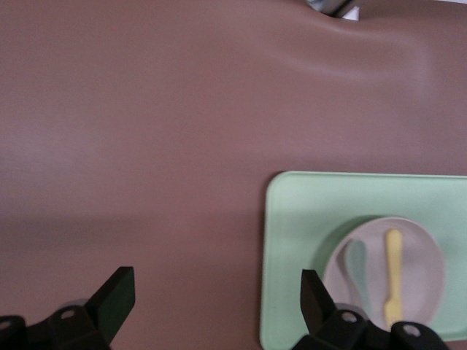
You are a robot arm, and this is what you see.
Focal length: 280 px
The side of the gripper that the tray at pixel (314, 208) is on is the right.
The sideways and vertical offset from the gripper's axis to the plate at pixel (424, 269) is 29.9 cm right and 10.1 cm down.
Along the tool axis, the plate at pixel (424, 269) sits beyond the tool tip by 25.8 cm.
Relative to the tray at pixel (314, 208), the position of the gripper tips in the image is lower.
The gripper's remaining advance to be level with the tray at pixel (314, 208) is 23.4 cm.
